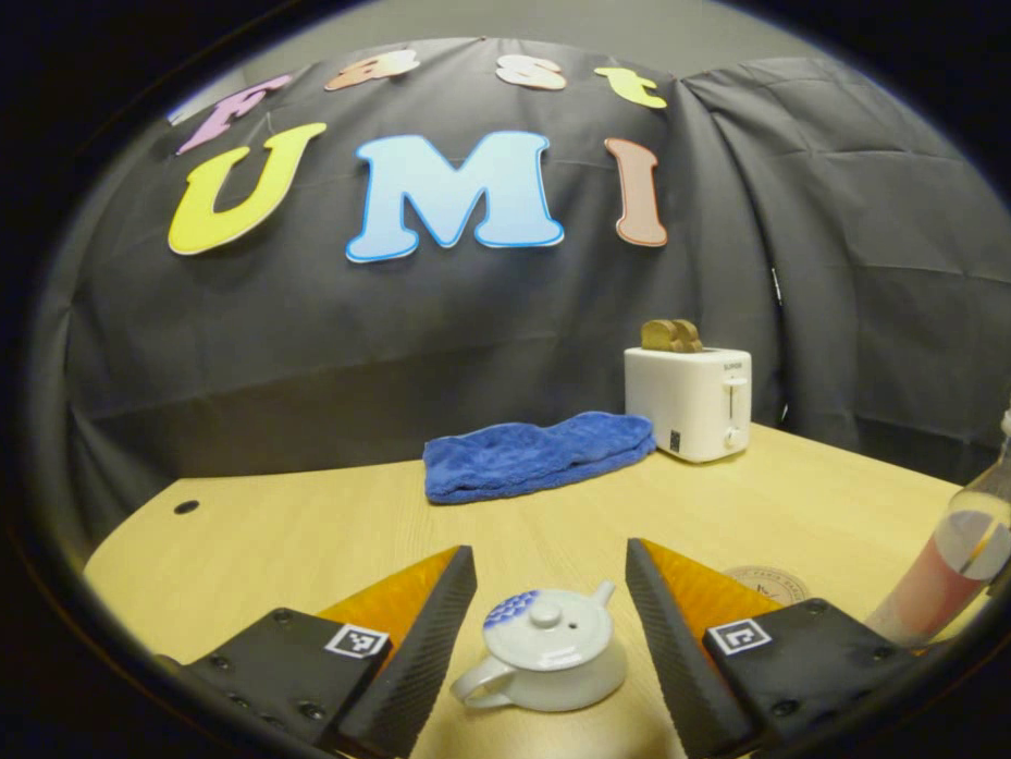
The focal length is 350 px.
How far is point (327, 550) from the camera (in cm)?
27.9
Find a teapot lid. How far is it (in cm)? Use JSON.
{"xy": [547, 629], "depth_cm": 11.3}
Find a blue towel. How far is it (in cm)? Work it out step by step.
Pixel: (514, 458)
Opposite edges: (427, 471), (653, 439)
Span in the image = √((653 - 427)² + (471 - 439)²) = 228 px
Physical span ≈ 32.8 cm
Distance from the camera = focal length × physical span / span in the image = 350 × 32.8 / 228 = 50.4 cm
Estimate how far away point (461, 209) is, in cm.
48.5
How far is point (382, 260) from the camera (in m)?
0.47
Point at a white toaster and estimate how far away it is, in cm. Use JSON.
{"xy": [688, 388], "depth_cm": 42.5}
